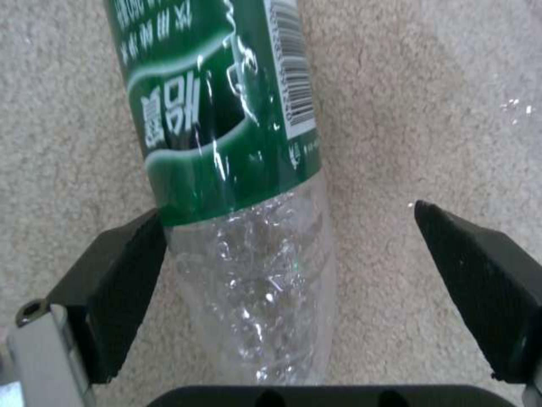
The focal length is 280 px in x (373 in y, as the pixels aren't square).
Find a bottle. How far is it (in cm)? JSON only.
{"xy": [215, 69], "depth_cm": 8.4}
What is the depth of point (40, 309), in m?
0.07
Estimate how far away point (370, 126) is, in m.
0.14
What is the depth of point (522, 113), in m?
0.15
